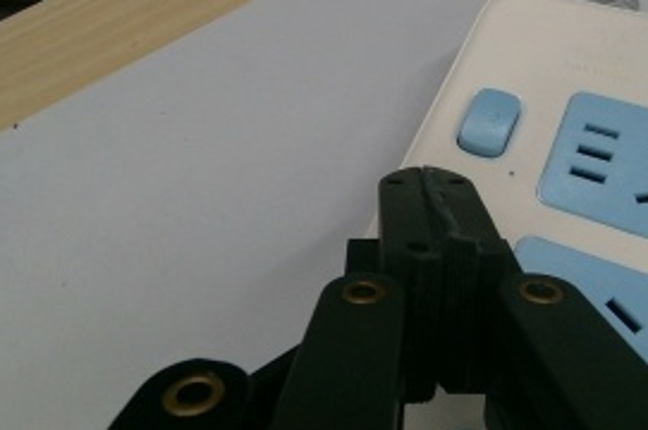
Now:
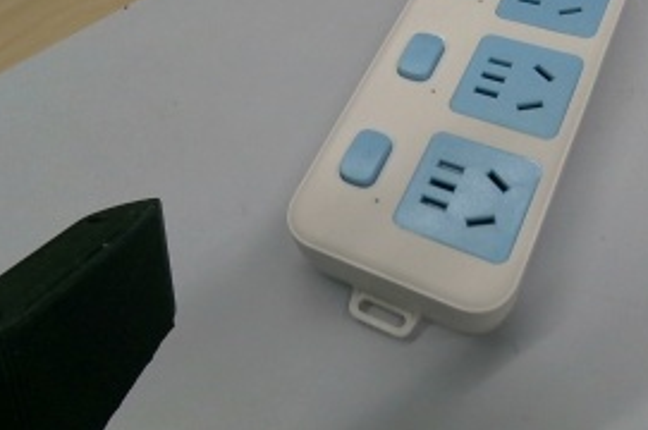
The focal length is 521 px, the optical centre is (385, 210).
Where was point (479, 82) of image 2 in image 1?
hidden
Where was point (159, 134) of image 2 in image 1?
[34, 337]
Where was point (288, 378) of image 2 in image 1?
out of view
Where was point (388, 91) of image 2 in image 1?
hidden
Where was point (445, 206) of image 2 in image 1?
out of view
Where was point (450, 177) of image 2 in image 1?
out of view
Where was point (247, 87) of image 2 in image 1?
[169, 261]
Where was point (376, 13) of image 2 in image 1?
[356, 149]
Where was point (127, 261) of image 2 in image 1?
on the gripper
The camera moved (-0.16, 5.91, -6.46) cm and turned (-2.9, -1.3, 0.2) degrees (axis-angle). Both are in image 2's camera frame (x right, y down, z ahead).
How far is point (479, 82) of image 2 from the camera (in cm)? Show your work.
In image 1: hidden, so can't triangulate
Depth by eye ≈ 16.7 cm
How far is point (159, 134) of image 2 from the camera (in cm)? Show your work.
In image 1: (34, 337)
Lens distortion: small
With the camera's turn undone = (34, 337) rotated by (2.9, 1.3, -0.2) degrees = (55, 309)
Disparity in y = 309 - 134 = 175 px
Pixels from centre = 309 - 210 = 99 px
Depth = (focal length * move down - pixels from centre * move ahead) / disparity = (521 * 5.91 - 99 * (-6.46)) / 175 = (3079.11 - (-639.54)) / 175 = 3718.65 / 175 = 21.2 cm
